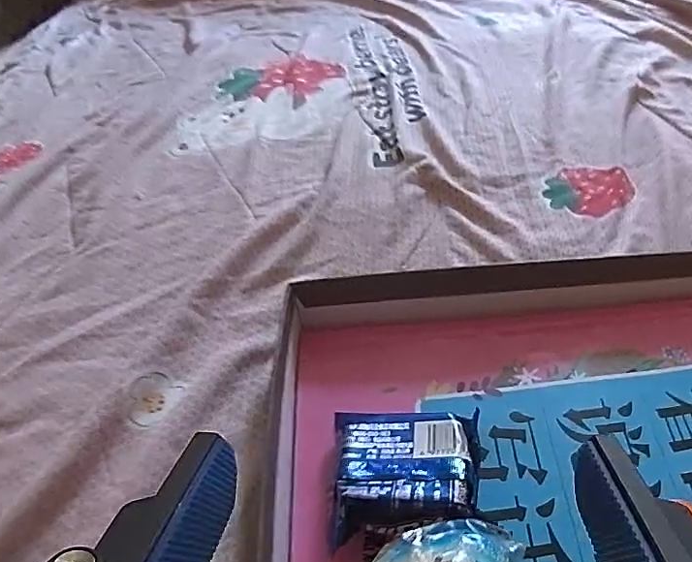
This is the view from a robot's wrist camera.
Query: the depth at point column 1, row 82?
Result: 62 centimetres or so.
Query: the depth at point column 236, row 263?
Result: 36 centimetres or so.
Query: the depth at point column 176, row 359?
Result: 31 centimetres or so.
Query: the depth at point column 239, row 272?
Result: 35 centimetres or so.
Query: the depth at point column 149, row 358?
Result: 31 centimetres or so.
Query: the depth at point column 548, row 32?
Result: 58 centimetres or so.
